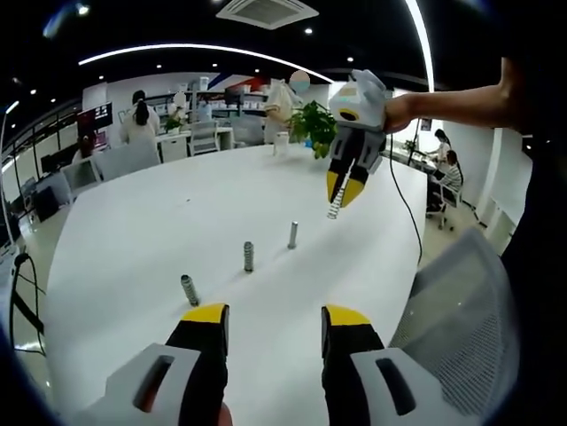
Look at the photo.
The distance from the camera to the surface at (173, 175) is 72 centimetres.
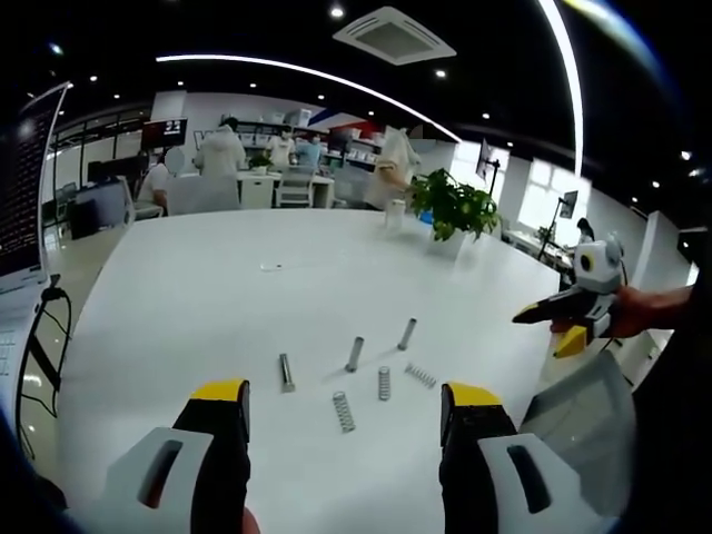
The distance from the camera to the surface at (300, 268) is 57 centimetres.
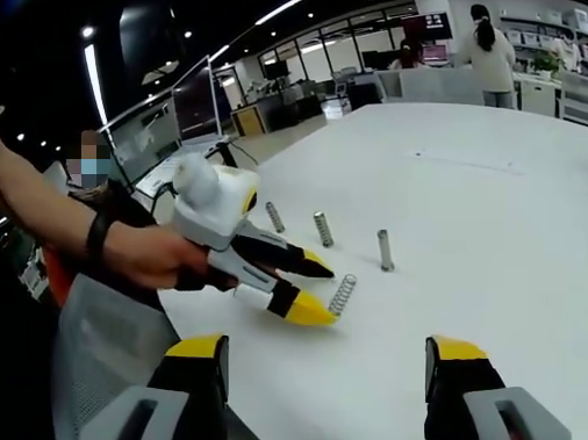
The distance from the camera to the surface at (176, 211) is 21 centimetres.
